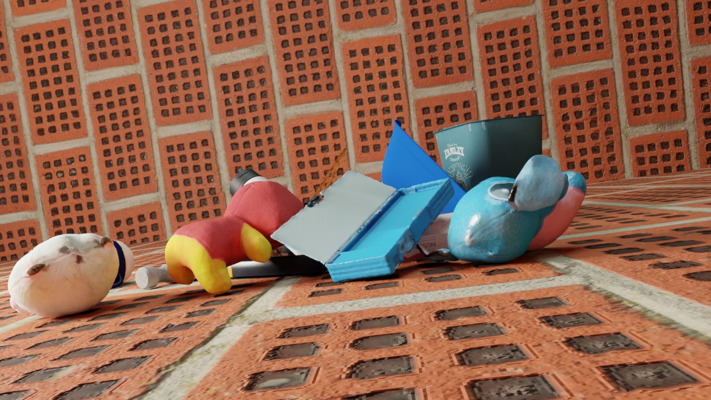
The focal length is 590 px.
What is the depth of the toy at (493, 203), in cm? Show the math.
Opposite edges: (421, 257), (583, 178)
Real size across the view ≈ 22.3 cm
Size in the image = sqrt((583 - 421)^2 + (257 - 178)^2) = 180 px
Distance = focal length * real size / size in the image = 590 * 22.3 / 180 = 73.1 cm
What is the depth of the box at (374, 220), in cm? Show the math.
Opposite edges: (272, 237), (453, 189)
Real size across the view ≈ 25.8 cm
Size in the image = sqrt((453 - 272)^2 + (237 - 189)^2) = 187 px
Distance = focal length * real size / size in the image = 590 * 25.8 / 187 = 81.4 cm
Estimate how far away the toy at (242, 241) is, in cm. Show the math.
Opposite edges: (174, 281), (290, 191)
Real size across the view ≈ 20.6 cm
Size in the image = sqrt((290 - 174)^2 + (281 - 191)^2) = 147 px
Distance = focal length * real size / size in the image = 590 * 20.6 / 147 = 82.7 cm
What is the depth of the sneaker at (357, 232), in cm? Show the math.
Opposite edges: (291, 251), (400, 193)
Real size across the view ≈ 22.6 cm
Size in the image = sqrt((400 - 291)^2 + (251 - 193)^2) = 123 px
Distance = focal length * real size / size in the image = 590 * 22.6 / 123 = 108.4 cm
